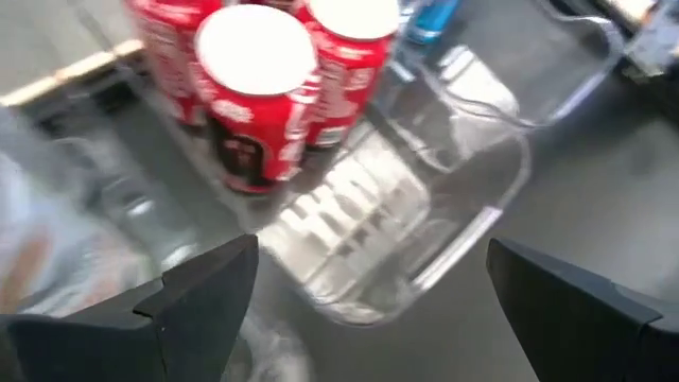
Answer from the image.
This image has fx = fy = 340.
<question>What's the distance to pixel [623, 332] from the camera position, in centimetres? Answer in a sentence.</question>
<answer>From where the picture was taken, pixel [623, 332] is about 6.1 cm away.</answer>
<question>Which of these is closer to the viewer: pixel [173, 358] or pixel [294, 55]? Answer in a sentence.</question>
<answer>Weighing pixel [173, 358] against pixel [294, 55] for camera distance, the nearer is pixel [173, 358].</answer>
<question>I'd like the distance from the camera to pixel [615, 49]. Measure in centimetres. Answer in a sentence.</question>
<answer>In camera coordinates, pixel [615, 49] has a depth of 45.2 cm.</answer>
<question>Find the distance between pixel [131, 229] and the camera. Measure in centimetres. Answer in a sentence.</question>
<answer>From the lens, pixel [131, 229] is about 24.2 cm away.</answer>
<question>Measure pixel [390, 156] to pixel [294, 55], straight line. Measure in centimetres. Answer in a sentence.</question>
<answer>The distance from pixel [390, 156] to pixel [294, 55] is 16.1 cm.</answer>
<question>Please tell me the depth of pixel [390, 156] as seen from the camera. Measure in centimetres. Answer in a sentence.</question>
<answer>Pixel [390, 156] has a depth from the camera of 31.7 cm.</answer>
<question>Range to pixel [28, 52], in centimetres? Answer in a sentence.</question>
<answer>Pixel [28, 52] is at a depth of 26.3 cm.</answer>
